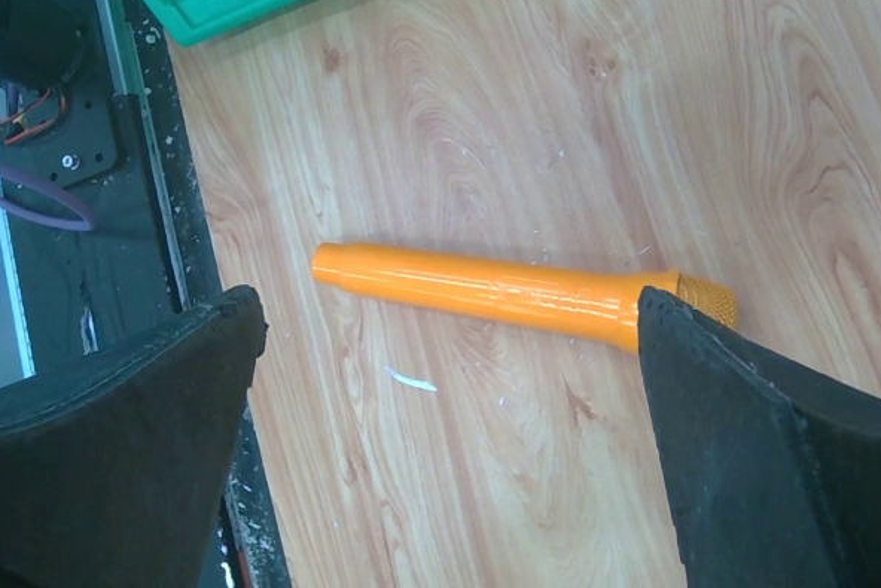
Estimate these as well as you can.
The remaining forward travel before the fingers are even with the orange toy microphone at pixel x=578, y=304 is 9.7cm.
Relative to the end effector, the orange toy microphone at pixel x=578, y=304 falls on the right.
